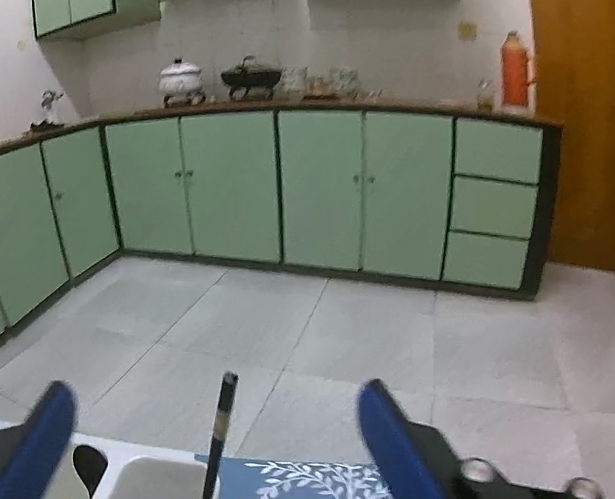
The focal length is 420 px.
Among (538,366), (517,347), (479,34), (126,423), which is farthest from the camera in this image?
(479,34)

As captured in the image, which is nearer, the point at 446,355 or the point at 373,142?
the point at 446,355

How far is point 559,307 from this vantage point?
1687 millimetres

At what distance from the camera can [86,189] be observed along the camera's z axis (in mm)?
1864

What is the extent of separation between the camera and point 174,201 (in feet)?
6.522

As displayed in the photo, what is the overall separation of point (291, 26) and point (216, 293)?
57.30 inches

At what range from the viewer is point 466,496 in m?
0.077

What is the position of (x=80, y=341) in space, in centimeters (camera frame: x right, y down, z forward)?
(-87.5, 35.7, 142.7)

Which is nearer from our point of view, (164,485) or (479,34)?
(164,485)

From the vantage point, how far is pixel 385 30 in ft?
6.318

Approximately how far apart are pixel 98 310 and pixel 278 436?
1051 mm

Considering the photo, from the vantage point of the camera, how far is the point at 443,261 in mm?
1763

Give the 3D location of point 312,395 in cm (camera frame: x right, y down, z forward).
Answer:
(2.5, 44.2, 122.3)

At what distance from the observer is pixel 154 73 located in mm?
2293

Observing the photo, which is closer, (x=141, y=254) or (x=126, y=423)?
(x=126, y=423)

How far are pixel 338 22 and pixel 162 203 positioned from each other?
4.370 feet

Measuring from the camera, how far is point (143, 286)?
1.861 meters

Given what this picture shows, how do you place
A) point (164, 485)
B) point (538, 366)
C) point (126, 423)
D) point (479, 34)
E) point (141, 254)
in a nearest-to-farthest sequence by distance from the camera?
point (164, 485) < point (126, 423) < point (538, 366) < point (479, 34) < point (141, 254)

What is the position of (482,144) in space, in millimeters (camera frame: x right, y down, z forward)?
(712, -416, 1531)

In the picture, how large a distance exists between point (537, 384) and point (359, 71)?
1662mm

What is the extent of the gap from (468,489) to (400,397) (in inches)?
48.42

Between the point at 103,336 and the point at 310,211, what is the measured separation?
1018mm

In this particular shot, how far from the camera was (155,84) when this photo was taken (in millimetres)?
2320
